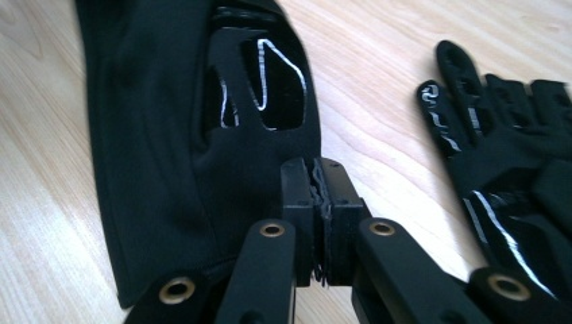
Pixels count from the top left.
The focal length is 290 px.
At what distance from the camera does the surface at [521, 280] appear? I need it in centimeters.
5.6 cm
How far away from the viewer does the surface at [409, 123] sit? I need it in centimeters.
18.6 cm
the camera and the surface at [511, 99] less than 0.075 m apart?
nope
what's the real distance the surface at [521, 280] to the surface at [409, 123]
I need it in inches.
5.6 in
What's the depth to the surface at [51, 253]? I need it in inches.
5.9 in
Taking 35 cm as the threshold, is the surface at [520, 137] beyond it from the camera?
nope
